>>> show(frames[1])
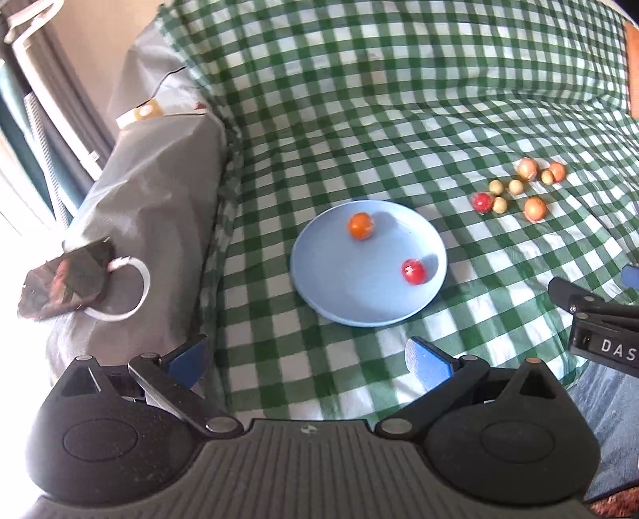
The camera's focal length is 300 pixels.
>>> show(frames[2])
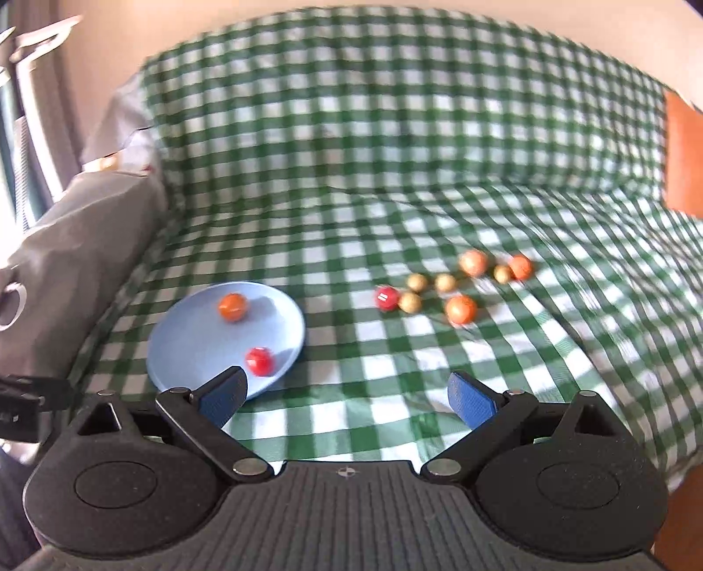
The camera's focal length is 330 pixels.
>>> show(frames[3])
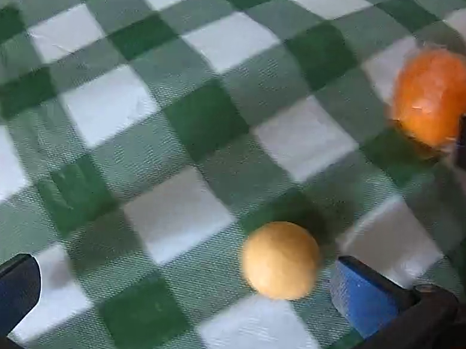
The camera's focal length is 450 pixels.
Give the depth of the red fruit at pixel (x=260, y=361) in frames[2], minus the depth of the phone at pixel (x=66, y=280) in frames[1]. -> 4.2 in.
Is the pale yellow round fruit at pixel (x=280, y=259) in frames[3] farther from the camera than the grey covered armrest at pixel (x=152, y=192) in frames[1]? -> No.
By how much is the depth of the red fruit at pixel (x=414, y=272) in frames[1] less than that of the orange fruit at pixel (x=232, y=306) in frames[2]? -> 2.3 in.
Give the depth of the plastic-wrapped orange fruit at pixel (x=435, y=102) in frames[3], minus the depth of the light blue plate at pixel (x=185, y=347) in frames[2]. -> -8.7 in.
